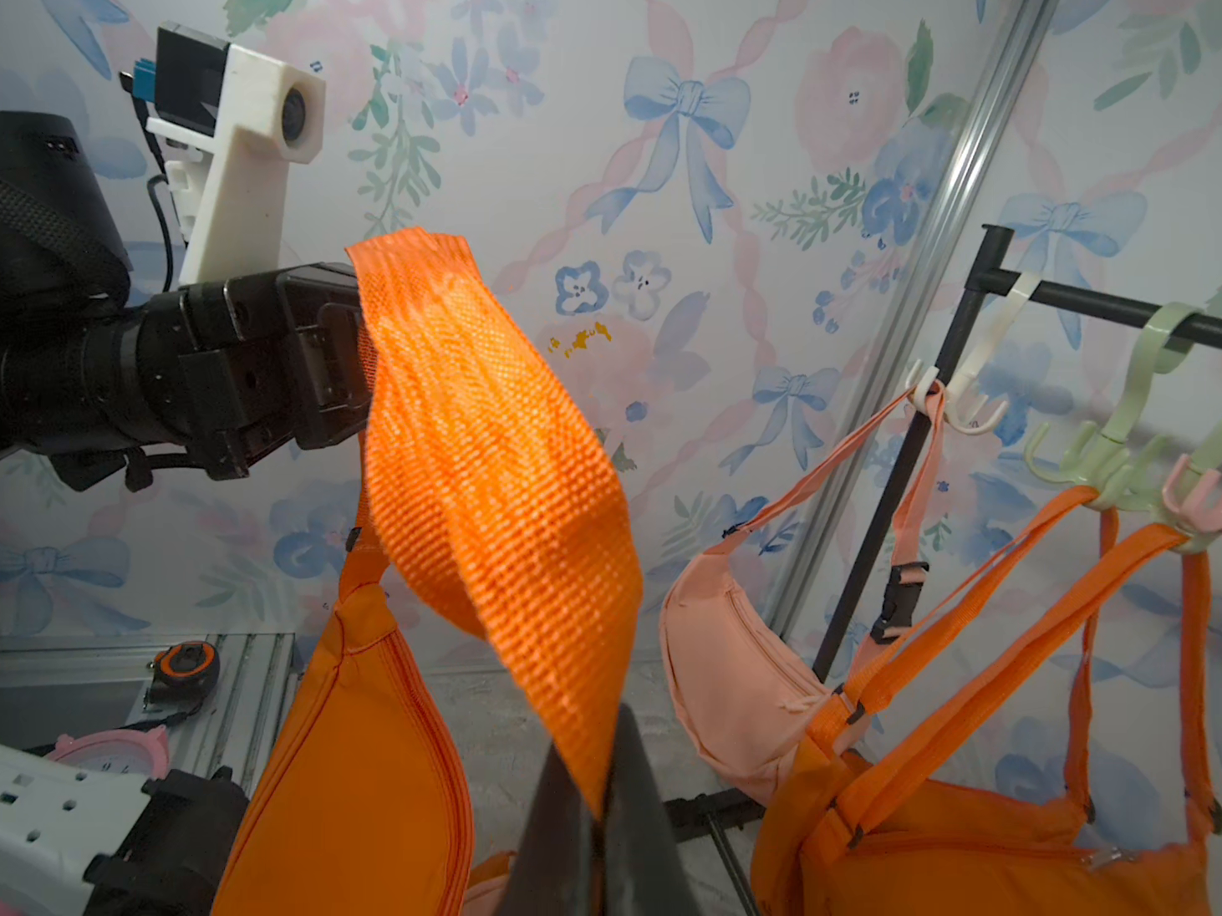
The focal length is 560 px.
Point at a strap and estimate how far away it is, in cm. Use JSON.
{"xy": [864, 802], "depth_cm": 42.2}
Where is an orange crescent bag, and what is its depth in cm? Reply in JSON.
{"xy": [491, 489], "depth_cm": 7.7}
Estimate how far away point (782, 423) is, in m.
0.796
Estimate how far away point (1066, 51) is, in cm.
64.4
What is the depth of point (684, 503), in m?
0.792
